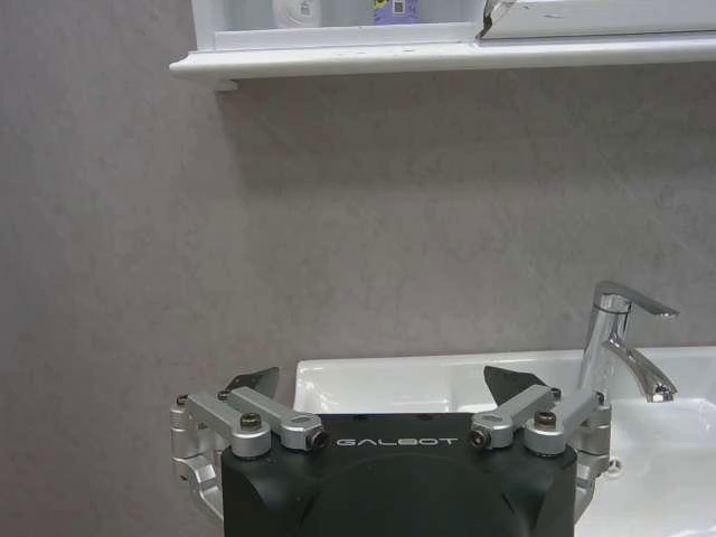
Operator: Say the depth of the tap seen at [621, 341]. (Unit: centimeters) No need to be exact. Digits only.
Robot: 52
Operator: Which has more distance from the camera: the point at [65, 411] or the point at [596, 17]?
Robot: point at [65, 411]
Operator: How far away from the viewer does the point at [101, 66] sit in centimeters? No need to be exact. Digits only.
Robot: 52
Operator: Camera-to-point at [521, 160] range in centimeters? No need to be exact. Digits only.
Robot: 56
Operator: The point at [474, 209] — depth in centimeters? No need to be exact. Digits only.
Robot: 57
Operator: Check: the point at [363, 392] nearer than 24 centimetres to camera?
Robot: No.
Operator: How far off is the point at [118, 521] from whoever took this picture in centimeters? No need to be exact. Digits only.
Robot: 73
